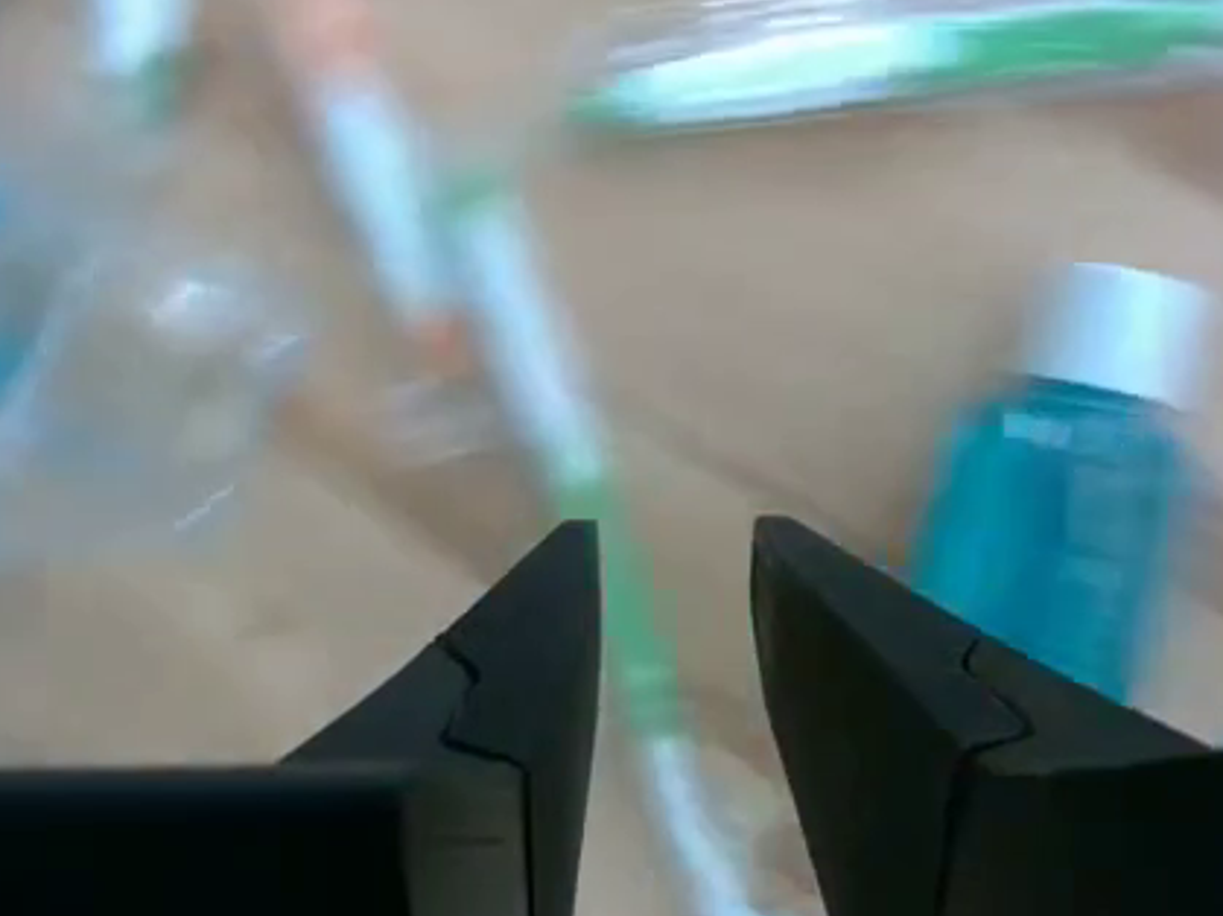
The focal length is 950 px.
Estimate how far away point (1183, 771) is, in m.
0.04
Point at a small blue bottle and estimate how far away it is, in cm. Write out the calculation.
Position in the image: (1052, 529)
Opposite edges: (954, 427), (1190, 503)
Apparent size = √((1190 - 954)² + (503 - 427)²) = 248 px
Real size ≈ 4.1 cm
Distance = focal length · real size / apparent size = 950 · 4.1 / 248 = 15.7 cm
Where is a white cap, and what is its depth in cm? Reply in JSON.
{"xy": [1116, 339], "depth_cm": 15.3}
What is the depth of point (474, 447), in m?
0.20
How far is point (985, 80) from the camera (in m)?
0.18
